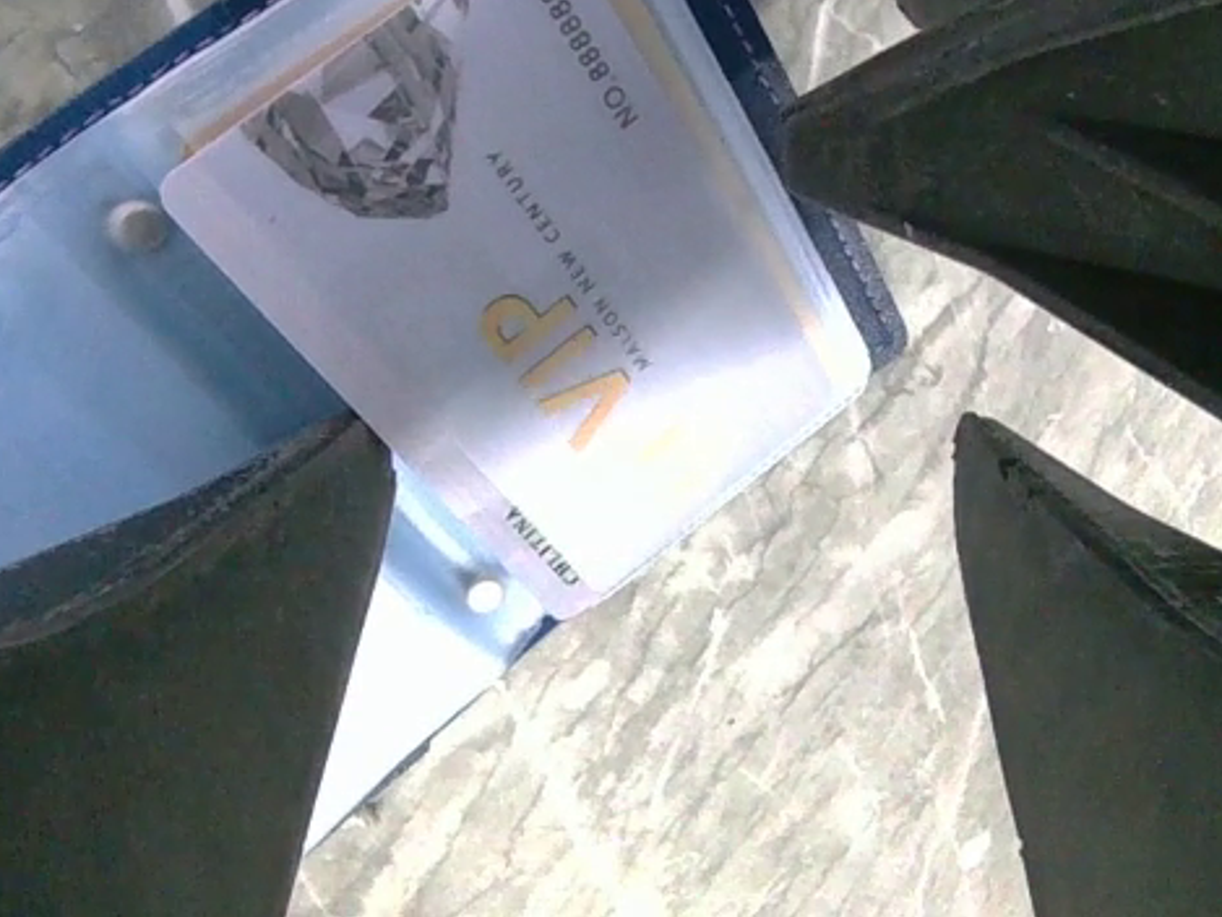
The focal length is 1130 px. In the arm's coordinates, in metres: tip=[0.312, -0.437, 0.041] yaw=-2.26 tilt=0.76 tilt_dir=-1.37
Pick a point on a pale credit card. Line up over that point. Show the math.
Pale credit card: pixel (483, 204)
Spot straight below the gripper: (629, 403)
Gap right in the picture ≈ -0.021 m
Gap up in the picture ≈ 0.032 m
Picture right, in the arm's axes = (cos(yaw), sin(yaw)) = (cos(-2.26), sin(-2.26)) = (-0.636, -0.772)
Picture up, in the arm's axes = (-sin(yaw), cos(yaw)) = (0.772, -0.636)
Move = gap right × picture right + gap up × picture up = -0.021 × (-0.636, -0.772) + 0.032 × (0.772, -0.636) = (0.038, -0.004) m
Target = tip + move = (0.312, -0.437) + (0.038, -0.004) = (0.350, -0.441) m
Length of the move = √(0.038² + (-0.004)²) = 0.038 m
Already lined up (within 0.02 m)? 0.038 ≥ 0.02, so no
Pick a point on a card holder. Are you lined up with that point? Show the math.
Card holder: pixel (22, 371)
Spot straight below the gripper: (629, 403)
Gap right in the picture ≈ -0.073 m
Gap up in the picture ≈ 0.014 m
Picture right, in the arm's axes = (cos(yaw), sin(yaw)) = (cos(-2.26), sin(-2.26)) = (-0.636, -0.772)
Picture up, in the arm's axes = (-sin(yaw), cos(yaw)) = (0.772, -0.636)
Move = gap right × picture right + gap up × picture up = -0.073 × (-0.636, -0.772) + 0.014 × (0.772, -0.636) = (0.057, 0.047) m
Target = tip + move = (0.312, -0.437) + (0.057, 0.047) = (0.369, -0.390) m
Length of the move = √(0.057² + 0.047²) = 0.074 m
Lined up (within 0.02 m)? 0.074 ≥ 0.02, so no
